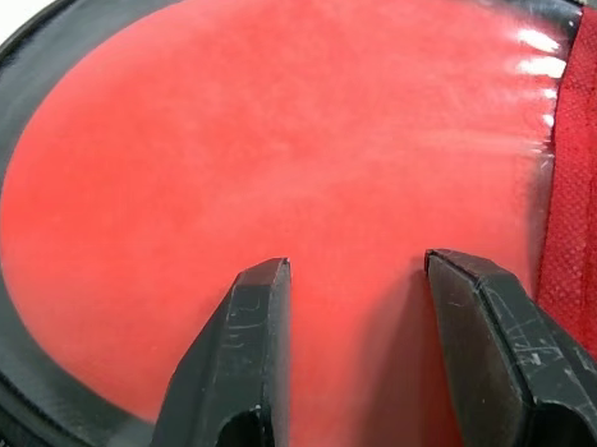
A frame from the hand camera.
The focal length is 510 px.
Operator: I want to know how far the point at (186, 109) is from the camera. Round it.
Robot: Approximately 0.13 m
Operator: I want to know how far the point at (42, 289) is from the camera. Round it.
Robot: Approximately 0.11 m
Operator: I want to know how far the point at (18, 36) is from the camera. Round it.
Robot: Approximately 0.14 m
Operator: I want to know how far the point at (155, 307) is from the camera. Round it.
Robot: Approximately 0.10 m
Operator: I want to know how far the point at (31, 229) is from the camera. Round it.
Robot: Approximately 0.11 m
